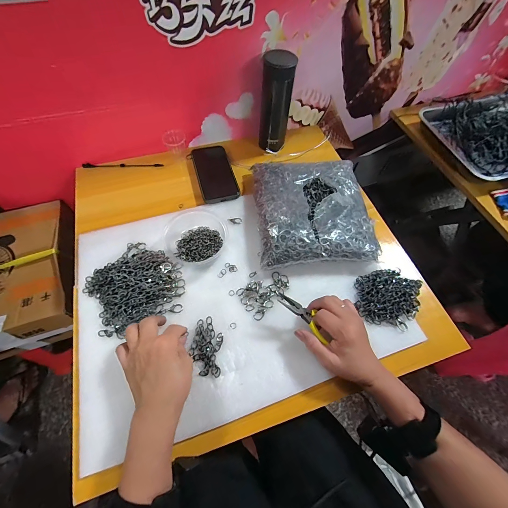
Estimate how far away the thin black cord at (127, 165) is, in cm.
60.7
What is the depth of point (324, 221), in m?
0.487
